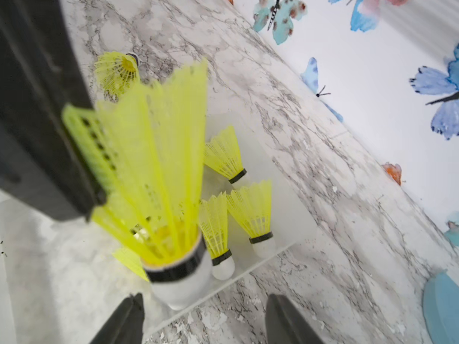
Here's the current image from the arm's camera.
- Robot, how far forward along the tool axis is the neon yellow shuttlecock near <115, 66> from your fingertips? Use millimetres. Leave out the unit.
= 312
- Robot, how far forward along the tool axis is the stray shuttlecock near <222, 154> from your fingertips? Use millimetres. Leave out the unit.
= 215
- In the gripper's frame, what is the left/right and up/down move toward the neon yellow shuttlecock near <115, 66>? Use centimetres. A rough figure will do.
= left by 12, then up by 5
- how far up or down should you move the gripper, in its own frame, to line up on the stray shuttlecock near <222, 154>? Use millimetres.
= down by 32
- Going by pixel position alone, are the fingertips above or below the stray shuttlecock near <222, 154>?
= below
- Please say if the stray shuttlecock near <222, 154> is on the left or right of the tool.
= right
